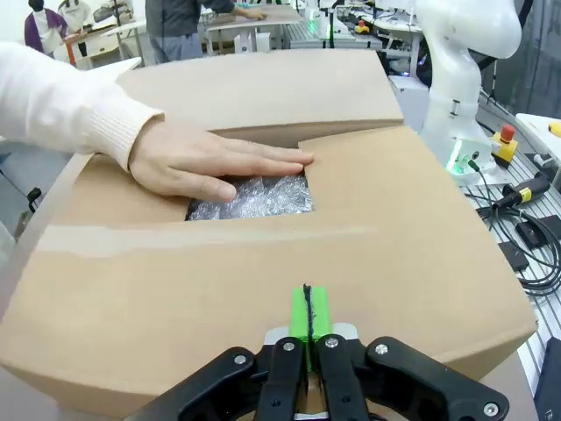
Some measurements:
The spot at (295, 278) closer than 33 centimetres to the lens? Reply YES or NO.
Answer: YES
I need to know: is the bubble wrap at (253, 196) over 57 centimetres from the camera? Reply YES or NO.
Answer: NO
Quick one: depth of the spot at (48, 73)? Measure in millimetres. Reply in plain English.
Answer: The depth of the spot at (48, 73) is 234 millimetres.
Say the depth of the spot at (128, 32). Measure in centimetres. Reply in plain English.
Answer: Relative to the camera, the spot at (128, 32) sits at a depth of 270 centimetres.
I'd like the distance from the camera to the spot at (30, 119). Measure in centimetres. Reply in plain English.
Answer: Seen from the camera, the spot at (30, 119) lies at a depth of 24 centimetres.
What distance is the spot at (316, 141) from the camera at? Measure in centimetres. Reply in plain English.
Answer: The range from the camera to the spot at (316, 141) is 31 centimetres.
